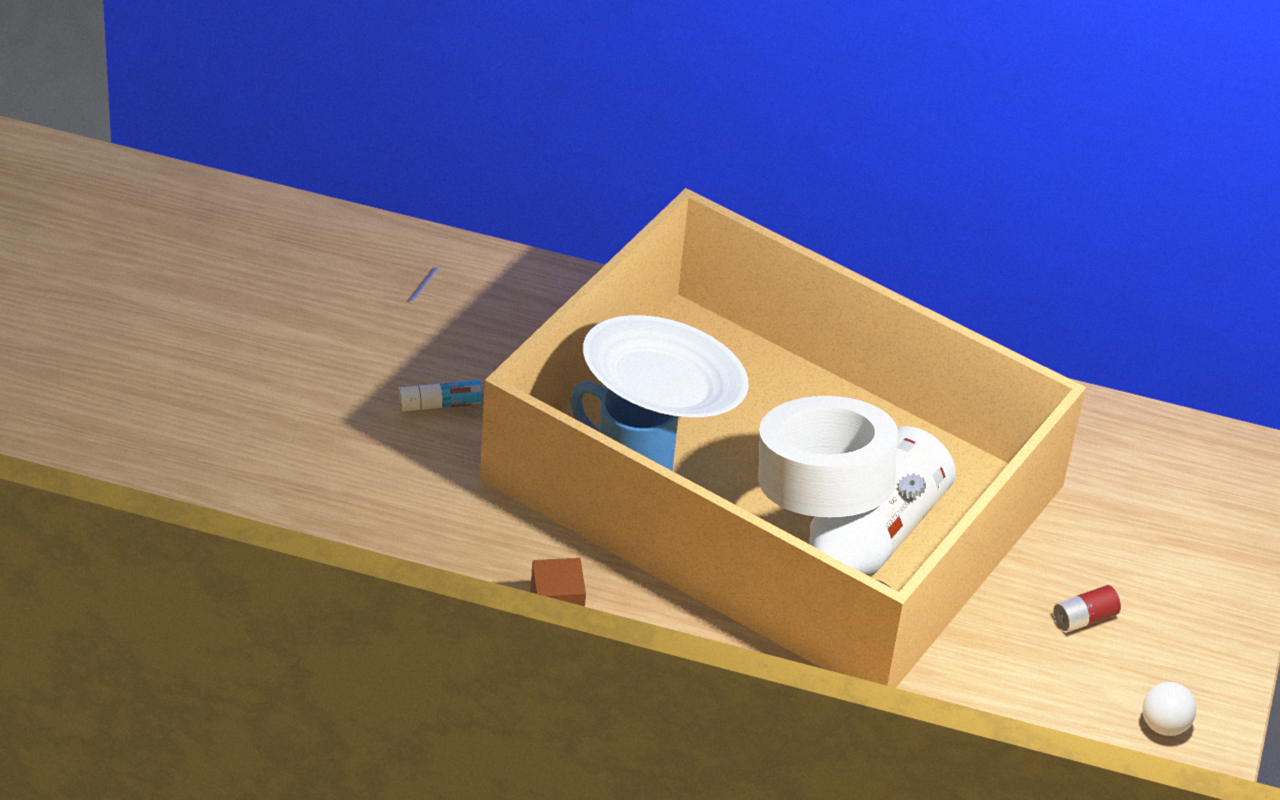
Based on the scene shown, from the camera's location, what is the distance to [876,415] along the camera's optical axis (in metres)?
2.747

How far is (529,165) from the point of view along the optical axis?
3429 mm

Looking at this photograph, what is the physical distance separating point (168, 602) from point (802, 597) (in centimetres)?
65.4

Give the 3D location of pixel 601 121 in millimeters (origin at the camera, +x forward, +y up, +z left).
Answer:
(3361, 280, 39)

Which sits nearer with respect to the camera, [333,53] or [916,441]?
[916,441]

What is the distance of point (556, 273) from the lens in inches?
118.54

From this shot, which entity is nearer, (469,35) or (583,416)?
(583,416)

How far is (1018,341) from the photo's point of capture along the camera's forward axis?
3.407m

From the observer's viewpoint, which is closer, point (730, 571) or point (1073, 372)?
point (730, 571)

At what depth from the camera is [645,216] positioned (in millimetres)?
3432

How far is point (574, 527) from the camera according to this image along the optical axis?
278.7cm

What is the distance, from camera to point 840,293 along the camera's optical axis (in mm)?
2875

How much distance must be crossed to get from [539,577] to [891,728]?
67.9cm

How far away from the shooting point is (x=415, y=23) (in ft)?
10.961

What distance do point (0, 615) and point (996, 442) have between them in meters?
0.974

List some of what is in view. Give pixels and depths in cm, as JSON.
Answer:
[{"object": "battery", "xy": [440, 395], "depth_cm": 286.7}, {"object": "gear", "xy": [912, 485], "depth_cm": 274.8}]

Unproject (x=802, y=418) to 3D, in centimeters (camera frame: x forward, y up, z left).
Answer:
(275.8, -1.5, -13.4)

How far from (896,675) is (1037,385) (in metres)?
0.292
